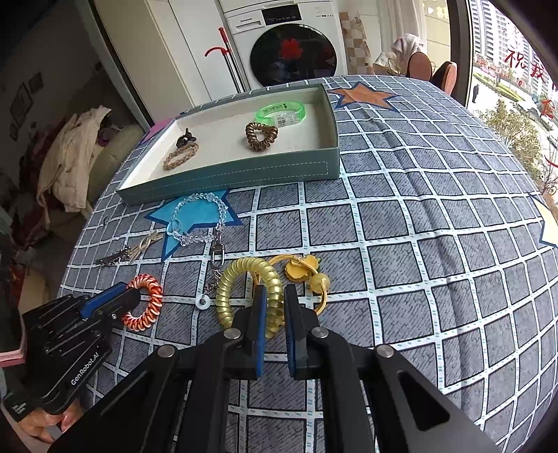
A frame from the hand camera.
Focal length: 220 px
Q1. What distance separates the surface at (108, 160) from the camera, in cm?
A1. Maybe 74.2 centimetres.

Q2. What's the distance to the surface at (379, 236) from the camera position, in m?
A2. That's 0.150 metres.

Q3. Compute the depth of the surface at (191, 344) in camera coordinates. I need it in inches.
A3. 5.4 inches.

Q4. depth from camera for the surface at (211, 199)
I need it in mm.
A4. Roughly 215 millimetres.

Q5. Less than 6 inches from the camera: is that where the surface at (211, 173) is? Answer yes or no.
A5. No.

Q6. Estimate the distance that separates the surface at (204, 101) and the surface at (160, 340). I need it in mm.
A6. Around 1289 millimetres.

